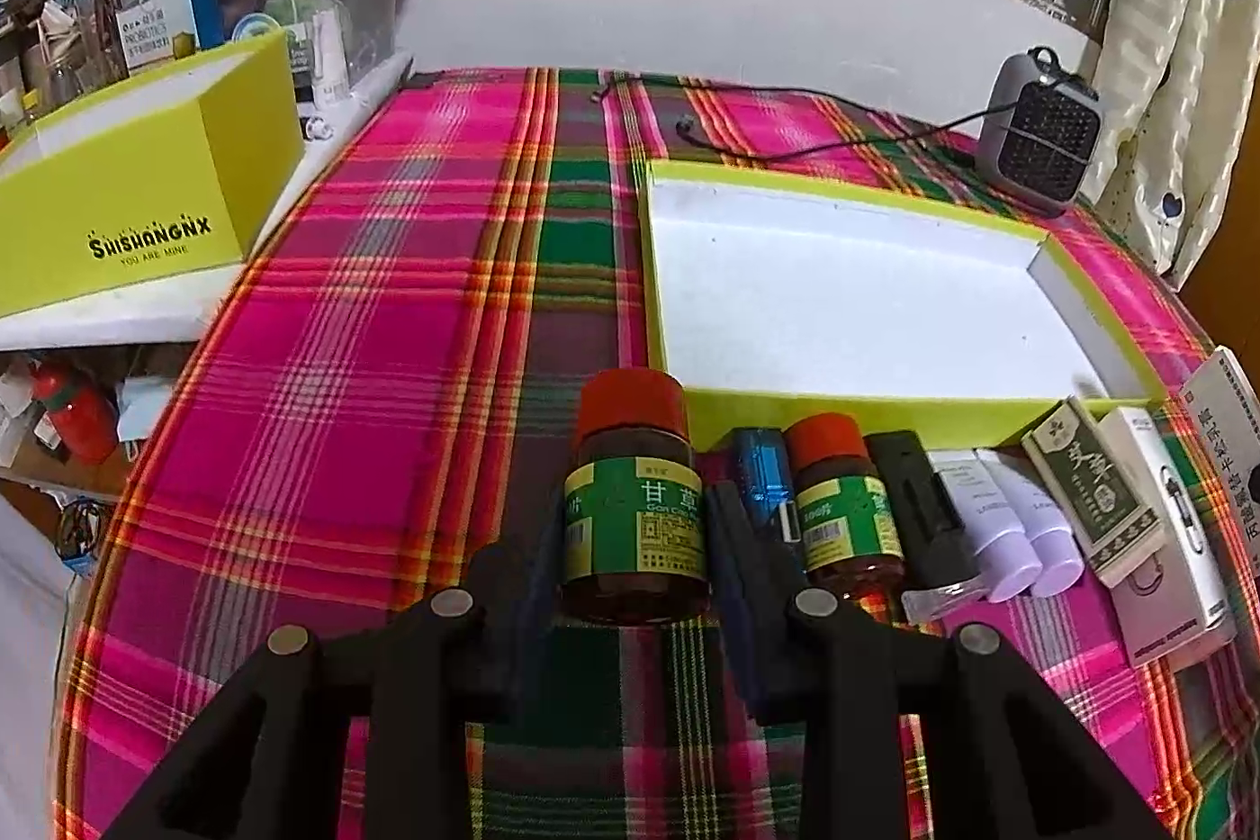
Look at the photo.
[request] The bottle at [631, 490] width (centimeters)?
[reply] 2.7 cm
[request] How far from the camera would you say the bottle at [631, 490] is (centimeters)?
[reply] 10.7 cm
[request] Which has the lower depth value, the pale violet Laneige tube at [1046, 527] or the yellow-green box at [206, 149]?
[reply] the pale violet Laneige tube
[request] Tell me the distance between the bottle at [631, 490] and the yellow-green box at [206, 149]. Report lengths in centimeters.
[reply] 26.3 cm
